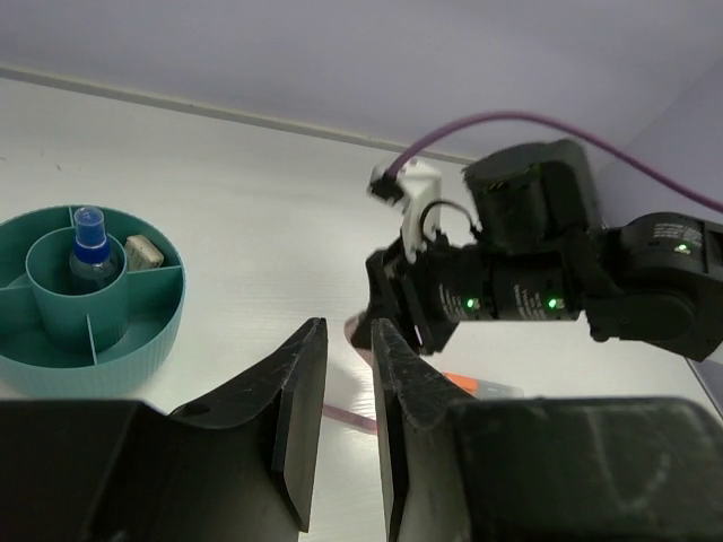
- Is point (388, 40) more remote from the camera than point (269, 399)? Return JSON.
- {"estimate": true}
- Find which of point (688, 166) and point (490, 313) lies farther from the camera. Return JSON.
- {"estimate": "point (688, 166)"}
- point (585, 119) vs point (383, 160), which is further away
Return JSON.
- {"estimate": "point (585, 119)"}
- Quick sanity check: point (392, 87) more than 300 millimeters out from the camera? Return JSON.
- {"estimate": true}
